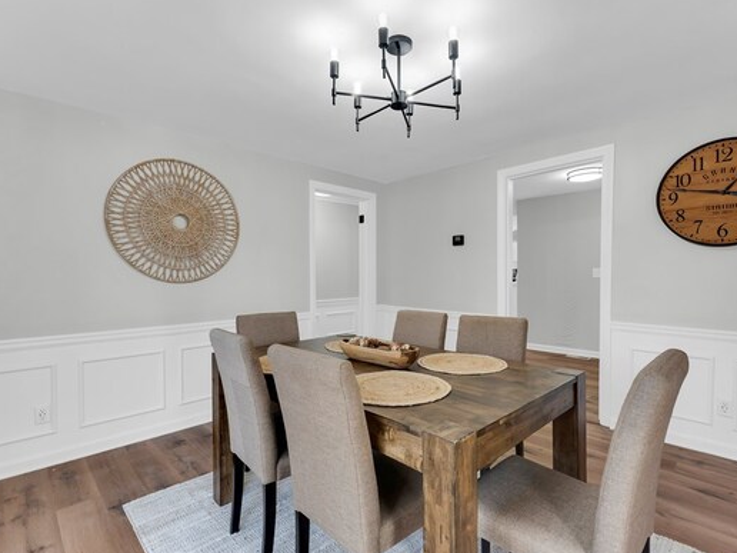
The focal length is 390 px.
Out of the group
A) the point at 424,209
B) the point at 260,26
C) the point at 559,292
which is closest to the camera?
the point at 260,26

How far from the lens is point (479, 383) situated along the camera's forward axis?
1.58 m

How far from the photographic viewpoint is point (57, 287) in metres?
2.54

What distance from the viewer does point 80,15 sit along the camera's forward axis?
1.65 metres

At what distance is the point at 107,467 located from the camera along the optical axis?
8.04ft

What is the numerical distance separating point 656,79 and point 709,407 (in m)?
2.08

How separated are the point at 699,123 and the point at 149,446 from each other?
428cm

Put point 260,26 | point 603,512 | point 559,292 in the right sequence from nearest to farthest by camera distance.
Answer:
point 603,512 → point 260,26 → point 559,292

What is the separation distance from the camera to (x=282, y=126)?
9.39 feet

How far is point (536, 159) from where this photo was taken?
10.5 ft

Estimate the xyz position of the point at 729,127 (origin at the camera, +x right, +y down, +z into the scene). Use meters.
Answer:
(2.26, -0.93, 2.33)

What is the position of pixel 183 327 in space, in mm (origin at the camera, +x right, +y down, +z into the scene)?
(-1424, 395, 3039)

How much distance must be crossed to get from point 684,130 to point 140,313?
3.98m

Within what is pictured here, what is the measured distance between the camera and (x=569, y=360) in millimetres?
4971

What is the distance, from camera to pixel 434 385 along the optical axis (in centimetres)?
152

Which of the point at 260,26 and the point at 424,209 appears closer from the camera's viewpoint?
the point at 260,26

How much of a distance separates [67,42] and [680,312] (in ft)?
12.6

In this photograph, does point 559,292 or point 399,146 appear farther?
point 559,292

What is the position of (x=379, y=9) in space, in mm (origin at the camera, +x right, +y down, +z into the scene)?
(46, -1088, 1562)

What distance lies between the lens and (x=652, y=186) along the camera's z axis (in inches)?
104

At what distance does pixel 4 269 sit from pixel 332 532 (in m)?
2.48

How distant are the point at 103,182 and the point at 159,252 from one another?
1.88ft

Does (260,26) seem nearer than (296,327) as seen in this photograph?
Yes
